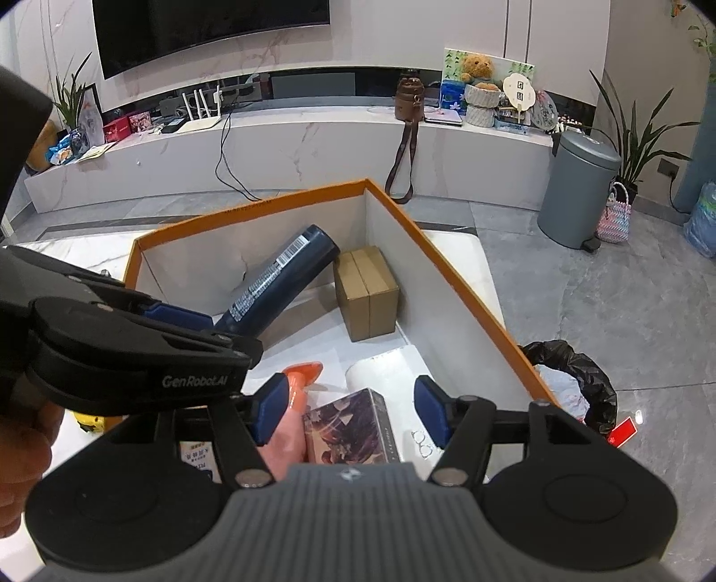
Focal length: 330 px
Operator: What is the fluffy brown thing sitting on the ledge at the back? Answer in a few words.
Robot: A teddy bear
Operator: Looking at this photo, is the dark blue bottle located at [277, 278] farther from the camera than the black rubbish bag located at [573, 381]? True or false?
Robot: False.
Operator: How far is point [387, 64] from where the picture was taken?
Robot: About 43.9 inches.
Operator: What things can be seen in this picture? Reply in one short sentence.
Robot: There is a black gripper, an open box holding several items, a wall-mounted screen, a teddy bear, a bin, a black plastic bag and some plants.
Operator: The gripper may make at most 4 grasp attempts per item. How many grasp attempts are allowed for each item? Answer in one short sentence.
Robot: At most 4 grasp attempts are allowed per item.
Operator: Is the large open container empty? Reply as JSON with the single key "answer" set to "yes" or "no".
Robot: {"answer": "no"}
